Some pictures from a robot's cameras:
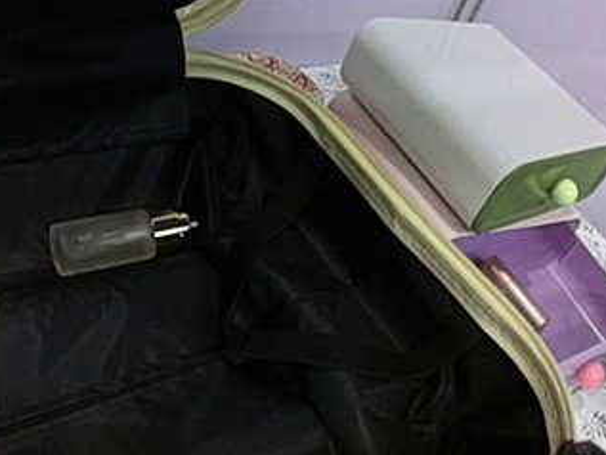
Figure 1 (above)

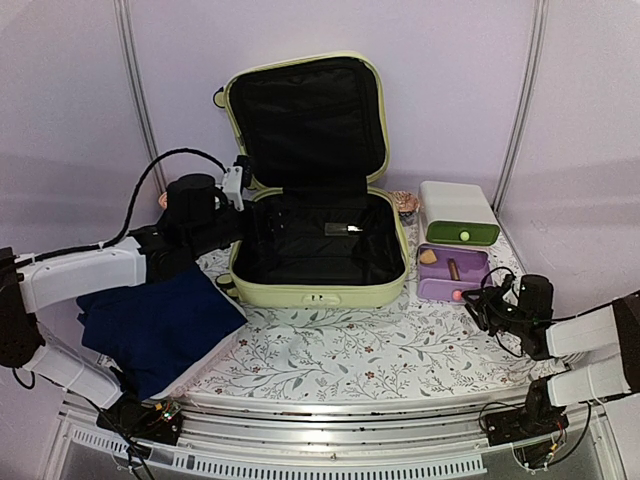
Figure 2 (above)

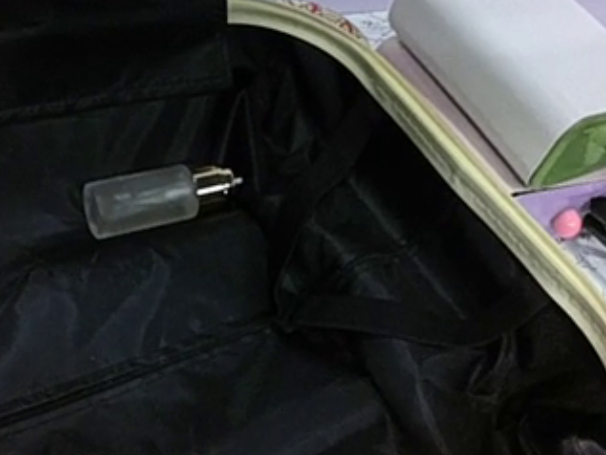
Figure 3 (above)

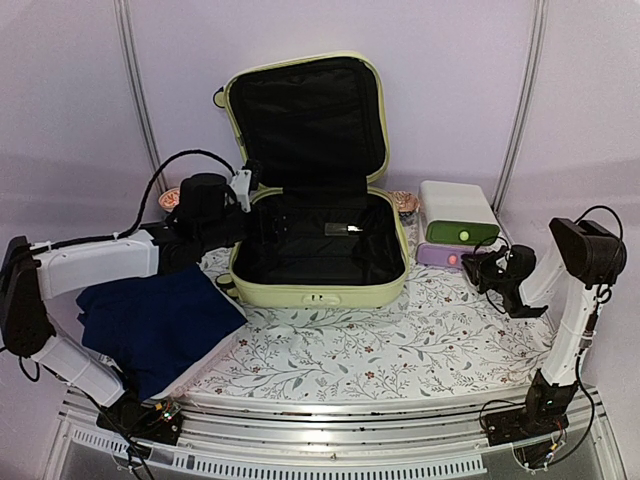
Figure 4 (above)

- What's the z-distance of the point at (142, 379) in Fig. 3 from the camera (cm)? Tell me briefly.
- It's about 34.9 centimeters away.
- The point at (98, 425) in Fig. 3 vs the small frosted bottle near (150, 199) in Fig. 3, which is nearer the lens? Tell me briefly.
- That's the point at (98, 425) in Fig. 3.
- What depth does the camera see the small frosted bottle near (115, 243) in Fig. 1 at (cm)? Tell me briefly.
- Its depth is about 43.6 centimeters.
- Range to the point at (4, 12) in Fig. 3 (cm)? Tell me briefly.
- It's about 34.9 centimeters away.
